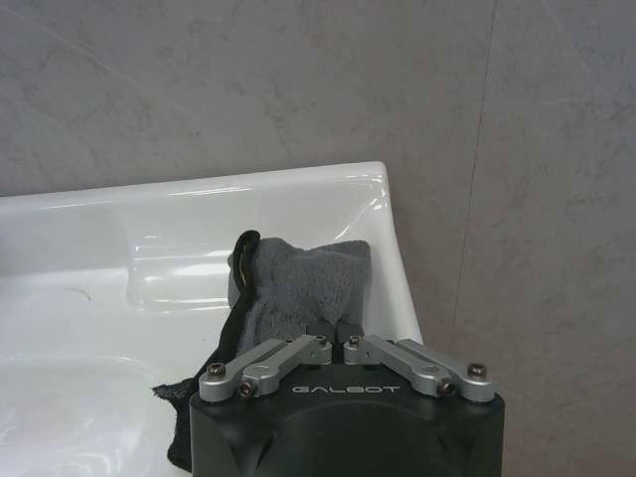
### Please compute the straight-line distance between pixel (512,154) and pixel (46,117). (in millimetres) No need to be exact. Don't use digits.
Three hundred sixty-two millimetres.

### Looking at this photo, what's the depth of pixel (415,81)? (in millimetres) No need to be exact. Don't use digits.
Two hundred seventy-four millimetres.

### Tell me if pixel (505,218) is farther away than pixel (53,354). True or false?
True.

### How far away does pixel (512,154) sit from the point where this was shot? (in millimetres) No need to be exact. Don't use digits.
Three hundred six millimetres.

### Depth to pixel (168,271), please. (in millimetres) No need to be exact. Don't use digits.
Three hundred seven millimetres.

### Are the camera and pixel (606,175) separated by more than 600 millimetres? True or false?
False.

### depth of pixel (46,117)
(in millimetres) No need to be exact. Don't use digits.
Two hundred eighty-eight millimetres.

